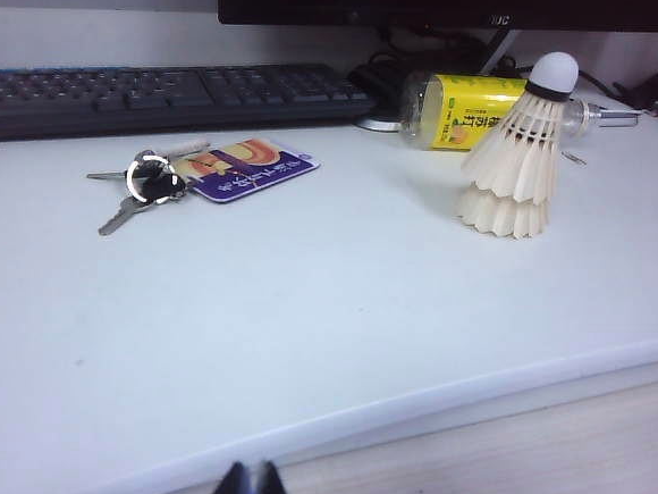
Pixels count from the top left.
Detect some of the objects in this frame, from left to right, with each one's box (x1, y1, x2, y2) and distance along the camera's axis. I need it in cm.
- metal key: [99, 195, 154, 236]; 34.2 cm
- purple card: [177, 139, 319, 203]; 39.2 cm
- black cable: [377, 27, 486, 59]; 61.0 cm
- plastic bottle: [400, 73, 640, 150]; 44.8 cm
- white shuttlecock: [459, 52, 579, 237]; 33.2 cm
- black cable: [491, 56, 621, 100]; 62.6 cm

